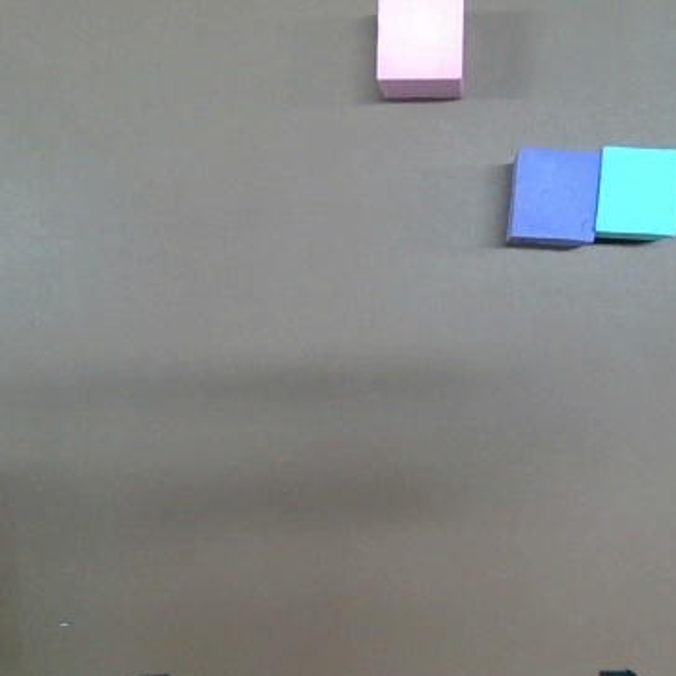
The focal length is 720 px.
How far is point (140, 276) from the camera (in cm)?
59.4
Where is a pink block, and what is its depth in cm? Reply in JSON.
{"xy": [421, 15], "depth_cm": 48.6}
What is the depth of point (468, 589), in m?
0.632
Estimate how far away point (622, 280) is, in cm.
57.4
